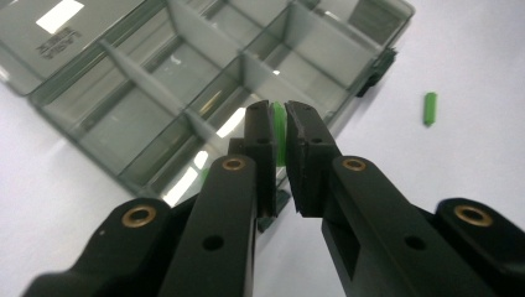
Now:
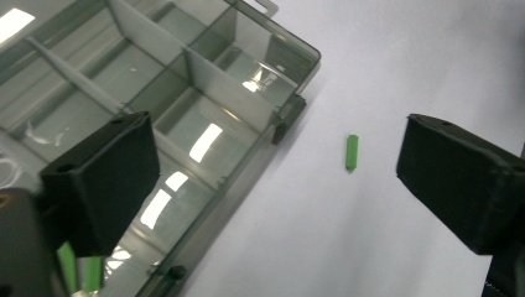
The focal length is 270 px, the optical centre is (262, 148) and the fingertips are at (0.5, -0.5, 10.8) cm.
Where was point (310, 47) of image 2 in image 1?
[402, 4]
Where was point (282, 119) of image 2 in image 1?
[377, 69]
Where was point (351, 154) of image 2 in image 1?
[429, 110]
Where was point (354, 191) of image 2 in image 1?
[432, 143]
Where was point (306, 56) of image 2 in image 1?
[396, 13]
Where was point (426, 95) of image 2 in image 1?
[505, 60]
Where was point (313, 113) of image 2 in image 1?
[392, 72]
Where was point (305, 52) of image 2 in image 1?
[396, 9]
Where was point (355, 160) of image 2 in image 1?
[434, 115]
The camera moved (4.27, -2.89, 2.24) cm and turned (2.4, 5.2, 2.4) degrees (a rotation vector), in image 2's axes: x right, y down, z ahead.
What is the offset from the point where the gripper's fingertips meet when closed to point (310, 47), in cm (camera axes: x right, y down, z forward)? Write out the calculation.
Same point in image 1: (402, 4)
Lens distortion: small
Corrected for the turn = (402, 4) rotated by (-2.4, -5.2, -2.4) degrees = (364, 19)
Shift in x = 364 - 310 = 54 px
Pixels from centre = 364 - 262 = 102 px
Depth = (focal length · move right - pixels from centre · move ahead) / shift = (270 · 4.27 - 102 · 2.24) / 54 = (1152.9 - 228.48) / 54 = 924.42 / 54 = 17.1 cm
Right of the camera = (x - centre x) · depth / focal length = (310 - 262) · 17.1 / 270 = 3.0 cm
Down from the camera = (y - centre y) · depth / focal length = (47 - 148) · 17.1 / 270 = -6.4 cm
Offset = (right, down, depth) - fingertips = (3.0, -6.4, 17.1) - (0.5, -0.5, 10.8) = (2.5, -5.9, 6.3) cm
Would closing now pinch that exact spot? no
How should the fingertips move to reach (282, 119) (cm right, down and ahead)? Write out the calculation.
Same point in image 1: (377, 69)
Lens distortion: small
Corrected for the turn = (377, 69) rotated by (-2.4, -5.2, -2.4) degrees = (345, 79)
Shift in x = 345 - 282 = 63 px
Pixels from centre = 345 - 262 = 83 px
Depth = (focal length · move right - pixels from centre · move ahead) / shift = (270 · 4.27 - 83 · 2.24) / 63 = (1152.9 - 185.92) / 63 = 966.98 / 63 = 15.3 cm
Right of the camera = (x - centre x) · depth / focal length = (282 - 262) · 15.3 / 270 = 1.1 cm
Down from the camera = (y - centre y) · depth / focal length = (119 - 148) · 15.3 / 270 = -1.6 cm
Offset = (right, down, depth) - fingertips = (1.1, -1.6, 15.3) - (0.5, -0.5, 10.8) = (0.6, -1.1, 4.5) cm
Would closing now pinch that exact spot? no
